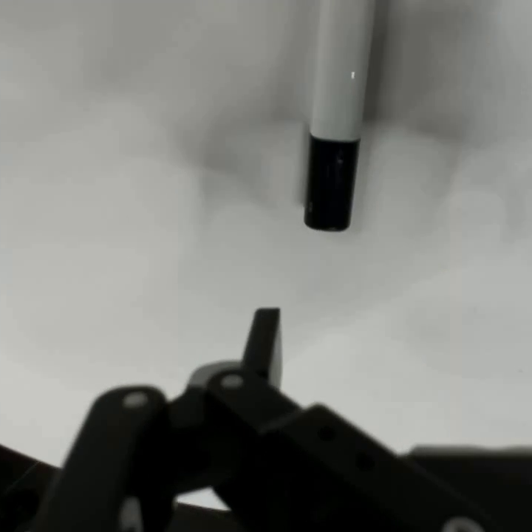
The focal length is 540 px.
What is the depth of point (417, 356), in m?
0.267
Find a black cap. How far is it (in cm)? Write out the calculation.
Location: (335, 156)
Endpoints: (326, 230), (334, 141)
Size in the image = √((334 − 326)² + (230 − 141)²) = 89 px
Actual size ≈ 3.6 cm
Distance = focal length × actual size ÷ size in the image = 540 × 3.6 ÷ 89 = 21.8 cm
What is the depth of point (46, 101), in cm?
19.6
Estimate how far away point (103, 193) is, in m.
0.215
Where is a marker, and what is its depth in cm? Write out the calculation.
Location: (344, 39)
Endpoints: (312, 111), (362, 116)
Size in the image = √((362 − 312)² + (116 − 111)²) = 50 px
Actual size ≈ 1.9 cm
Distance = focal length × actual size ÷ size in the image = 540 × 1.9 ÷ 50 = 20.5 cm
